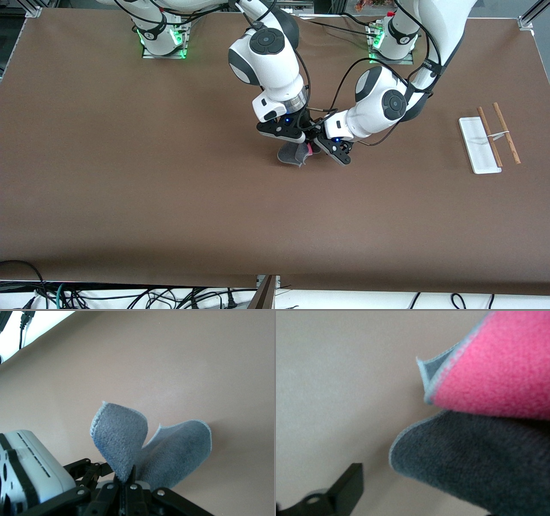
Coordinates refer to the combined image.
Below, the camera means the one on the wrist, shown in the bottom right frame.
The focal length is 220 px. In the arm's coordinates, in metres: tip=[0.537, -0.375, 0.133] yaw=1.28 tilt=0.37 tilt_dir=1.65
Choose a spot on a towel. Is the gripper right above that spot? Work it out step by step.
Towel: at (521, 464)
Going straight down, the gripper lands at: (395, 438)
Offset right in the image: about 0.014 m
Offset up in the image: about 0.028 m, after correcting for the viewing angle (in raw pixels, the point is below the landing spot)
Image right, in the arm's axes = (cos(yaw), sin(yaw)) = (cos(1.28), sin(1.28)) = (0.287, 0.958)
Image up, in the arm's axes = (-sin(yaw), cos(yaw)) = (-0.958, 0.287)
Move = offset right * image right + offset up * image up = 0.014 * (0.287, 0.958) + 0.028 * (-0.958, 0.287) = (-0.023, 0.021) m
Target = tip + move = (0.537, -0.375) + (-0.023, 0.021) = (0.514, -0.354) m
Distance to move = sqrt((-0.023)^2 + 0.021^2) = 0.031 m
Lined up (within 0.02 m)? 0.031 >= 0.02, so no
